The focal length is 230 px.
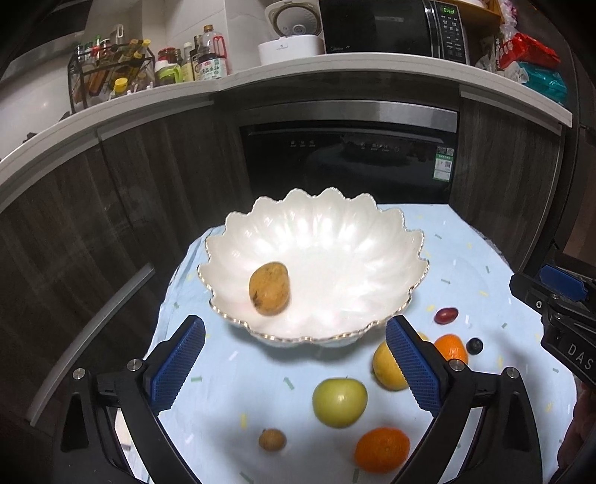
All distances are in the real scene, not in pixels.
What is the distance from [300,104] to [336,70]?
0.131m

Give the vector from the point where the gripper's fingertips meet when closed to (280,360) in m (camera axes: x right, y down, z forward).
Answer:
(-0.016, 0.079, 0.092)

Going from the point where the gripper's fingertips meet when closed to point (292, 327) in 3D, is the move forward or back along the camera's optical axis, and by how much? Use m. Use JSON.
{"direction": "forward", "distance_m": 0.115}

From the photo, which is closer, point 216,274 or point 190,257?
point 216,274

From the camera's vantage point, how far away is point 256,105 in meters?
0.523

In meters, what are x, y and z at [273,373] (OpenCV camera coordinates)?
(-0.022, 0.123, 0.212)

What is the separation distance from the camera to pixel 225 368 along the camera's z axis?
0.216 metres

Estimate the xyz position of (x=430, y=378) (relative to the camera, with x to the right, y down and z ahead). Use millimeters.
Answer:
(48, 44, 61)

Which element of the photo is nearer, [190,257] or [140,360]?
[140,360]

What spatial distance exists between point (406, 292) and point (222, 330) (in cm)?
21.2

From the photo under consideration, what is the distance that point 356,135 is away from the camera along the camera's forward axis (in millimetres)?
479

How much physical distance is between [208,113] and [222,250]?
1.527 feet

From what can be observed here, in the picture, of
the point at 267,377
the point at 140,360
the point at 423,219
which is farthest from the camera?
the point at 423,219

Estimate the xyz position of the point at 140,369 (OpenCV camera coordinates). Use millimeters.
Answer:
(-55, 42, 60)

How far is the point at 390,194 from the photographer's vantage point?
533mm

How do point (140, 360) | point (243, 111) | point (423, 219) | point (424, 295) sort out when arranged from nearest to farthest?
point (140, 360) → point (424, 295) → point (423, 219) → point (243, 111)

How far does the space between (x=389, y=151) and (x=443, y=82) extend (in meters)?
0.225

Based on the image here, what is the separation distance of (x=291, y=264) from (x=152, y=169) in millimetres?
390

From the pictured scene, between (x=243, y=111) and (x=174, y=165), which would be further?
(x=243, y=111)

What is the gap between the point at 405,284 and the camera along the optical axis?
0.776ft

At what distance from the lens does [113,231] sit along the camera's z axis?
0.366m

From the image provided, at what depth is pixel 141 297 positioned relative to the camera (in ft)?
1.503

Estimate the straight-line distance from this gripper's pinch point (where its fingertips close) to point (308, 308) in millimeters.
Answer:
142

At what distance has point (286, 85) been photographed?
1.505 feet

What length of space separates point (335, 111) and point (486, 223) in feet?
1.564

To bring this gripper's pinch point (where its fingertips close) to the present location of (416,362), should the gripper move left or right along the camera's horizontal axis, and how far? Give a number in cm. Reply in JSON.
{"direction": "right", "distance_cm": 4.7}

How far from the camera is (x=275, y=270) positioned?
27.9cm
